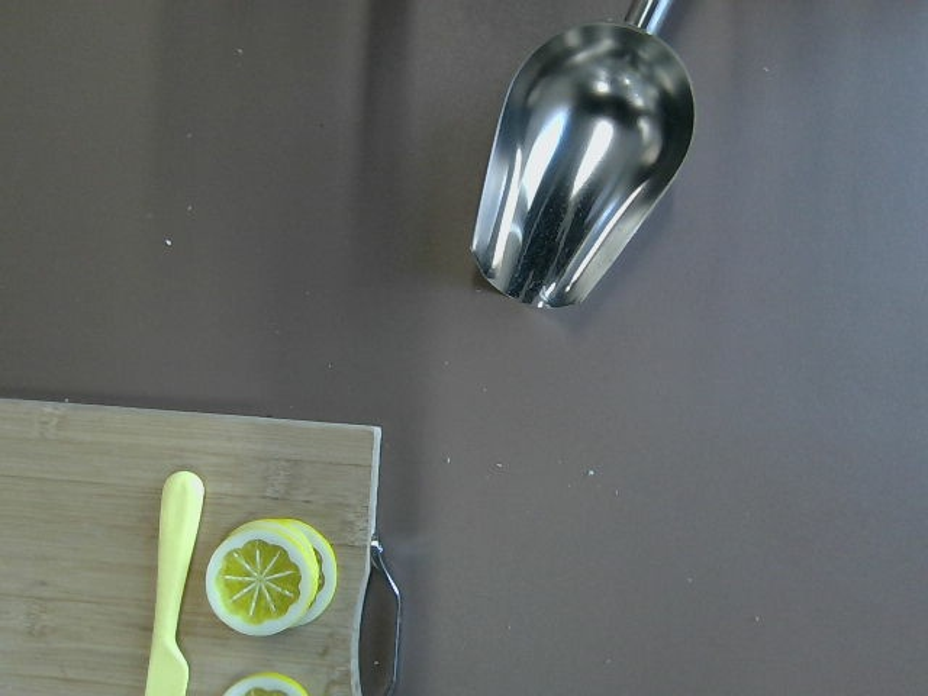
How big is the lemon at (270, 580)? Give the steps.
Real size ~ 6.0 cm
Edge pixels: (206, 580), (318, 580)
Size in the image = 318 - 206 = 112 px
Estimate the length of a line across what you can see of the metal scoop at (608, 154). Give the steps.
Real size ~ 9.4 cm
Edge pixels: (499, 120), (673, 175)
Size in the image = sqrt((673 - 499)**2 + (175 - 120)**2) = 182 px
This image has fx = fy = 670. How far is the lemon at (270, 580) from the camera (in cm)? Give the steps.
Distance = focal length * real size / size in the image = 670 * 6.0 / 112 = 35.9 cm
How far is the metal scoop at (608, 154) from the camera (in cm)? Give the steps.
Distance = focal length * real size / size in the image = 670 * 9.4 / 182 = 34.6 cm
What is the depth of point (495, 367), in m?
0.381
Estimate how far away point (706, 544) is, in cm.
37.4
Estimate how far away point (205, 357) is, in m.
0.389
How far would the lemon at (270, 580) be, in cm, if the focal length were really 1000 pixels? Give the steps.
Distance = focal length * real size / size in the image = 1000 * 6.0 / 112 = 53.6 cm
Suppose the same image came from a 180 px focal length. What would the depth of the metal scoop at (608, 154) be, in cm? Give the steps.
Distance = focal length * real size / size in the image = 180 * 9.4 / 182 = 9.3 cm
